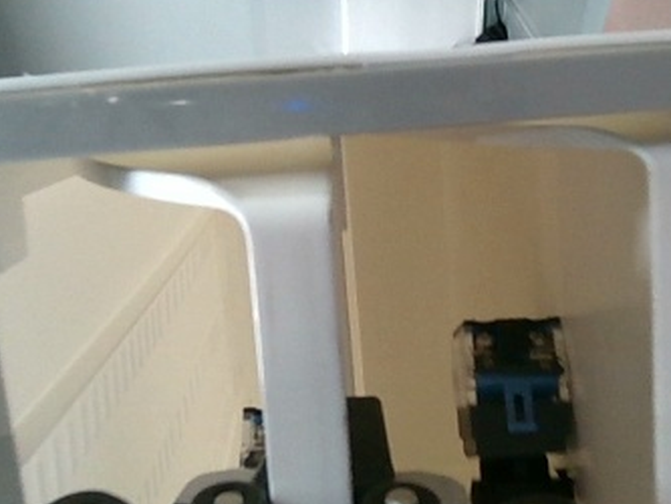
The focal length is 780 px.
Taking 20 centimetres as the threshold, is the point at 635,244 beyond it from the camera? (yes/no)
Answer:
No
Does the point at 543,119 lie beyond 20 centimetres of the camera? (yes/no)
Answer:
No
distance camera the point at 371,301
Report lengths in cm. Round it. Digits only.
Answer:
30
